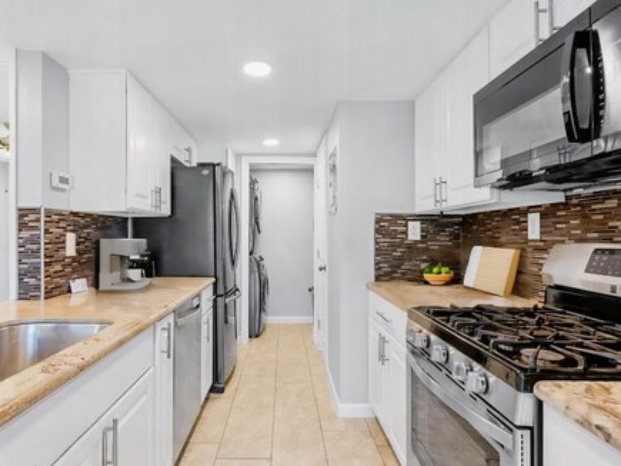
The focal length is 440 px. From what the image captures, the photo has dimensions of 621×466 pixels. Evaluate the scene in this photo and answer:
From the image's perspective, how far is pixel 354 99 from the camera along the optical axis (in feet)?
9.92

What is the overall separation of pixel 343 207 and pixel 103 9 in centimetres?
181

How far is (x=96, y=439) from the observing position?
4.09ft

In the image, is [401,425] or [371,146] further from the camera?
[371,146]

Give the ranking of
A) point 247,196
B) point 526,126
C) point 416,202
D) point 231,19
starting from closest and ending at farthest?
point 526,126 → point 231,19 → point 416,202 → point 247,196

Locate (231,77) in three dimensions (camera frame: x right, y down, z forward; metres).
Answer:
(-0.47, -0.92, 2.61)

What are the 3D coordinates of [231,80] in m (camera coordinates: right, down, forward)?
(-0.48, -0.92, 2.66)

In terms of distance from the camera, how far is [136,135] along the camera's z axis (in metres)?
2.66

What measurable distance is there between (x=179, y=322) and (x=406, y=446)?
4.05 feet

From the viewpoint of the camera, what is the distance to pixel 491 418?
1129mm

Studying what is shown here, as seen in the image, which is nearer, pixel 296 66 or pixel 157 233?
pixel 296 66

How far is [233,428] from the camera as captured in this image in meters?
2.71

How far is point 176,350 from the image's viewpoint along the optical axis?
2.19 m

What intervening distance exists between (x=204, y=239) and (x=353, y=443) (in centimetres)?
176

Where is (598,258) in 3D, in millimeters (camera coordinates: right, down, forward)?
(1006, 90, 1616)

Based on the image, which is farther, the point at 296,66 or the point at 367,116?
the point at 367,116

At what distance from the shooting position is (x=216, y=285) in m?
3.35

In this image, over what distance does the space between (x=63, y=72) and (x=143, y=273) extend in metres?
1.29

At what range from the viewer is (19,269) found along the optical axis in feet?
6.99

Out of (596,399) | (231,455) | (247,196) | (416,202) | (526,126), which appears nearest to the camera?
(596,399)

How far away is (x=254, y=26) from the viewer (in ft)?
6.48

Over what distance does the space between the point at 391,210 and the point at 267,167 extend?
320 cm

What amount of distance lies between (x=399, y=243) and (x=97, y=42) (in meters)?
2.14
